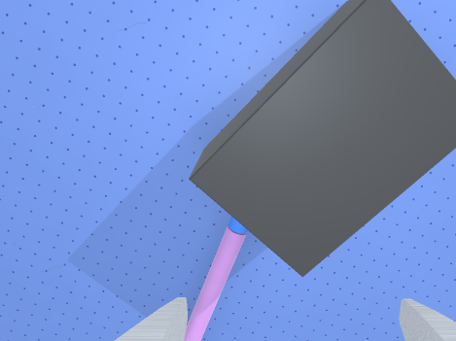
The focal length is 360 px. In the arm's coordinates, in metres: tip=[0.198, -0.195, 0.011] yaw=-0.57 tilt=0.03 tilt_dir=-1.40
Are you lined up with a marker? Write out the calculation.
Marker: at (215, 280)
Spot straight below the gripper: (279, 213)
Gap right in the picture ≈ -0.039 m
Gap up in the picture ≈ -0.070 m
Picture right, in the arm's axes = (cos(yaw), sin(yaw)) = (cos(-0.57), sin(-0.57)) = (0.842, -0.540)
Picture up, in the arm's axes = (-sin(yaw), cos(yaw)) = (0.540, 0.842)
Move = gap right × picture right + gap up × picture up = -0.039 × (0.842, -0.540) + (-0.070) × (0.540, 0.842) = (-0.071, -0.038) m
Goal = tip + move = (0.198, -0.195) + (-0.071, -0.038) = (0.127, -0.233) m
Length of the move = √((-0.071)² + (-0.038)²) = 0.081 m
Lined up (within 0.02 m)? 0.081 ≥ 0.02, so no
